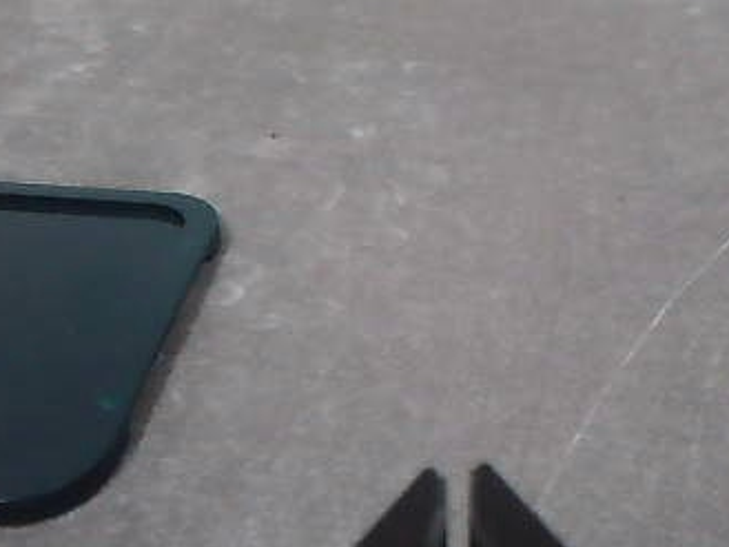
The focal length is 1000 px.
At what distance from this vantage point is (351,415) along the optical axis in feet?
1.01

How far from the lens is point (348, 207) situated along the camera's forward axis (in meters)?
0.41

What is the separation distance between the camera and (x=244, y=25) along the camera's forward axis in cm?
57.7

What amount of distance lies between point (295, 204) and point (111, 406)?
0.454ft

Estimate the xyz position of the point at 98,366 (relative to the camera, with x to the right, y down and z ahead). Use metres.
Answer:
(-0.082, 0.029, 0.319)

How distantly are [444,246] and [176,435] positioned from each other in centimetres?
13.5

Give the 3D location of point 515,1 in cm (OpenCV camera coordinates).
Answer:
(9.5, -17.3, 62.5)

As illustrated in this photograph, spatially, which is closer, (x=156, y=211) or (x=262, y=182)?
(x=156, y=211)

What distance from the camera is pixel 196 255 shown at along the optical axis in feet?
1.20

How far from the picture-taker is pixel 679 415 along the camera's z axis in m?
0.31

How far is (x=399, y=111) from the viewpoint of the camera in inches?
19.12

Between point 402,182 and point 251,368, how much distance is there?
13.5 cm

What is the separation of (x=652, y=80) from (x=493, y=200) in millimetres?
165

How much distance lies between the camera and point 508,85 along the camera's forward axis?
1.697ft

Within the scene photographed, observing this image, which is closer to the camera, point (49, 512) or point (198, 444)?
point (49, 512)

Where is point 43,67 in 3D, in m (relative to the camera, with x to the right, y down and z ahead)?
(-0.160, -0.103, 0.517)

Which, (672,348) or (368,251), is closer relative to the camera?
(672,348)

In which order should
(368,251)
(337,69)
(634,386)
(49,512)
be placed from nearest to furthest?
(49,512), (634,386), (368,251), (337,69)

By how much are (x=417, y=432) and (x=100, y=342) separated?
10.7 centimetres

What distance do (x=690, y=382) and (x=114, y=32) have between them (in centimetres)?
38.0

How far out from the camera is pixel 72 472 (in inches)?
10.95

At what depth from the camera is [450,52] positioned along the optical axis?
55.4 centimetres

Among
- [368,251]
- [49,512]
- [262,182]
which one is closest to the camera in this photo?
[49,512]
